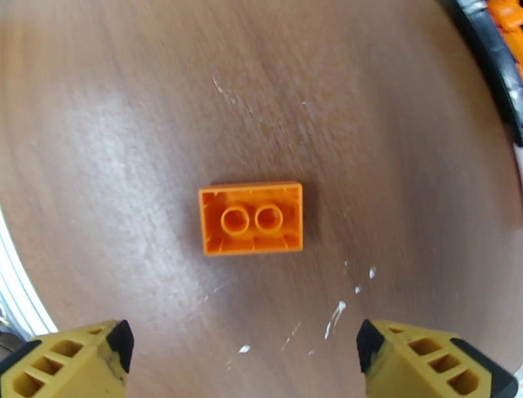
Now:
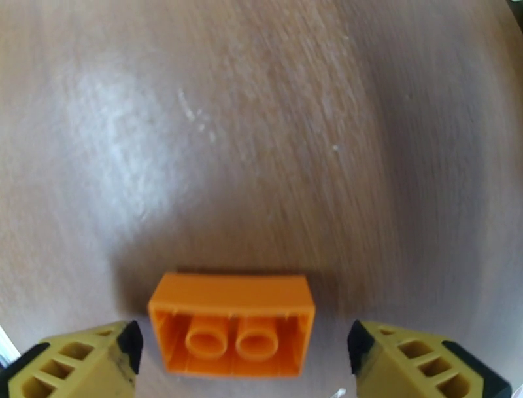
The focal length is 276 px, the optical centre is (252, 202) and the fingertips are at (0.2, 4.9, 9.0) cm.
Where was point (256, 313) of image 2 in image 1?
[266, 189]
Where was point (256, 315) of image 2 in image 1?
[266, 190]
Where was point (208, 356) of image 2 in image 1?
[236, 233]
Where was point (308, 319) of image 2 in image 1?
[299, 193]
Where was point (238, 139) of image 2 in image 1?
[248, 101]
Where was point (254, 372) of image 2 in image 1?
[269, 246]
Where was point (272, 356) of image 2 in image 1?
[279, 229]
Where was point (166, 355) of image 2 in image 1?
[206, 237]
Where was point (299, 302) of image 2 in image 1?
[291, 183]
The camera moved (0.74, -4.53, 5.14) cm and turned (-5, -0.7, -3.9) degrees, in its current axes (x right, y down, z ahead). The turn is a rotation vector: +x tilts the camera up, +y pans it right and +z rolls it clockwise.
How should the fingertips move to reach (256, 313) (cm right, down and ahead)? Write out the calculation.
Same point in image 1: (266, 189)
Lens distortion: small
Without the rotation = (266, 189) rotated by (5, 0.7, 3.9) degrees = (271, 166)
Disparity in y = 166 - 313 = -147 px
Pixels from centre = 166 - 202 = -36 px
Depth = (focal length · move down - pixels from centre · move ahead) / disparity = (276 · (-4.53) - (-36) · 5.14) / (-147) = (-1250.28 - (-185.04)) / (-147) = -1065.24 / (-147) = 7.2 cm
Right of the camera ≈ 0.1 cm
Down from the camera ≈ 3.1 cm
From the fingertips = (right, down, depth) - fingertips = (0.1, 3.1, 7.2) - (0.2, 4.9, 9.0) = (-0.1, -1.8, -1.8) cm
Between the fingers? no
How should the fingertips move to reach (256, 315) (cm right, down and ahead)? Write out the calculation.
Same point in image 1: (266, 190)
Lens distortion: small
Without the rotation = (266, 190) rotated by (5, 0.7, 3.9) degrees = (271, 167)
Disparity in y = 167 - 315 = -148 px
Pixels from centre = 167 - 202 = -35 px
Depth = (focal length · move down - pixels from centre · move ahead) / disparity = (276 · (-4.53) - (-35) · 5.14) / (-148) = (-1250.28 - (-179.9)) / (-148) = -1070.38 / (-148) = 7.2 cm
Right of the camera ≈ 0.1 cm
Down from the camera ≈ 3.2 cm
From the fingertips = (right, down, depth) - fingertips = (0.1, 3.2, 7.2) - (0.2, 4.9, 9.0) = (-0.1, -1.7, -1.8) cm
Between the fingers? no
